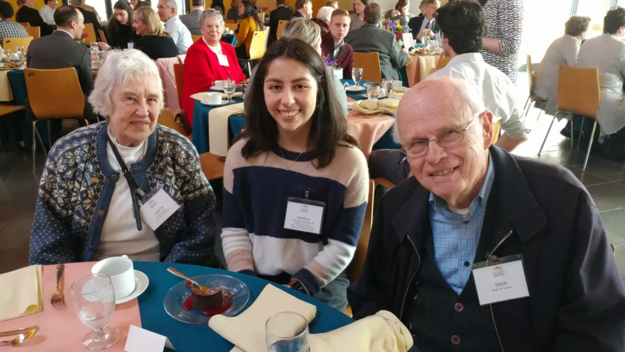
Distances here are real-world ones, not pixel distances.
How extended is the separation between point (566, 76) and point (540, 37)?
8.47 meters

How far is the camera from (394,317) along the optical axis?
108 cm

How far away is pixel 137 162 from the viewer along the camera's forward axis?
5.54 ft

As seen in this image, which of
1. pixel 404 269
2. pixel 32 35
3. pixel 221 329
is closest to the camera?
pixel 221 329

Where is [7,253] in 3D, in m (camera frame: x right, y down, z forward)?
(-2.05, 0.52, 2.95)

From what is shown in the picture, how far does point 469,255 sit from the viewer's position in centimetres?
127

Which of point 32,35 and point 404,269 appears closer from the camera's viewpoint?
point 404,269

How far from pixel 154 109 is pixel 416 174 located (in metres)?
1.07

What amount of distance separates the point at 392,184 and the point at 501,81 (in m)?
0.95

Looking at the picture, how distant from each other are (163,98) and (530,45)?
12.2m

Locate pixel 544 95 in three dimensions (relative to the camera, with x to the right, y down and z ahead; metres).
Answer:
(2.87, -1.00, 5.43)

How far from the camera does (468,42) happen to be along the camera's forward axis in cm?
283

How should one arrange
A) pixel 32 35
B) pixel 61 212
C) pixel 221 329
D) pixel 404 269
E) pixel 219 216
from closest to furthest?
1. pixel 221 329
2. pixel 404 269
3. pixel 61 212
4. pixel 219 216
5. pixel 32 35

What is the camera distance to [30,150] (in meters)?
5.08

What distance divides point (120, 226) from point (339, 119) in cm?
95

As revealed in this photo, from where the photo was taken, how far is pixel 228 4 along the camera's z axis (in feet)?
47.2

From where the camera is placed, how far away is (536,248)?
117 cm

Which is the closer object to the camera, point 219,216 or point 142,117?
point 142,117

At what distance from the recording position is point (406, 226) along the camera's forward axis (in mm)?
1326

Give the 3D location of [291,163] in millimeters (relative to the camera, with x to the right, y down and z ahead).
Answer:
(-82, -49, 1729)

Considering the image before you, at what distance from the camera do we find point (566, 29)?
5332mm

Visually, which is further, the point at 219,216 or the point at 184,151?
the point at 219,216

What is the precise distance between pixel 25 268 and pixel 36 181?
343cm
